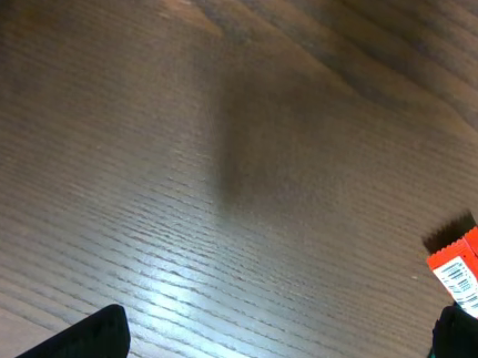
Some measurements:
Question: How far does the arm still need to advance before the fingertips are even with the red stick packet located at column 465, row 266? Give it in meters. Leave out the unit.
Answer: 0.085

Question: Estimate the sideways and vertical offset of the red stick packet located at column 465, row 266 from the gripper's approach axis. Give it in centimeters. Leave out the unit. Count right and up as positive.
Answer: (9.9, -4.4)

